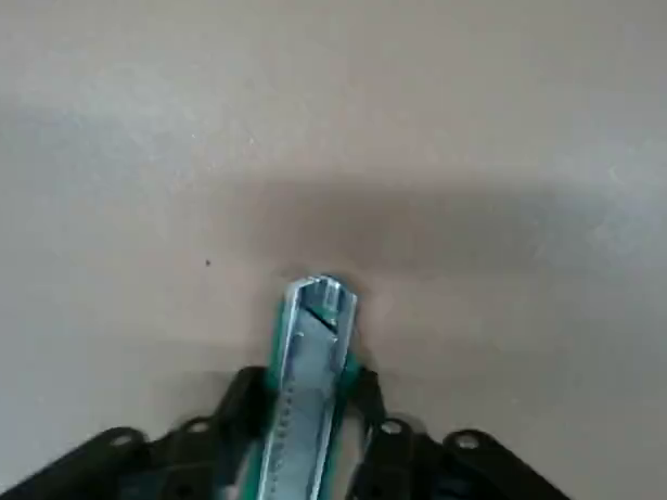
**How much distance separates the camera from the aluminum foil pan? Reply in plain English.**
I can't tell, because I don't see any aluminum foil pan.

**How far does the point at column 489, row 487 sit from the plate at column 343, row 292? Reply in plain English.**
I don't see any plate in this image.

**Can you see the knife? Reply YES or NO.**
YES

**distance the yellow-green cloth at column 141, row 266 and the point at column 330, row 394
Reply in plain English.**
I don't see any yellow-green cloth in this image.

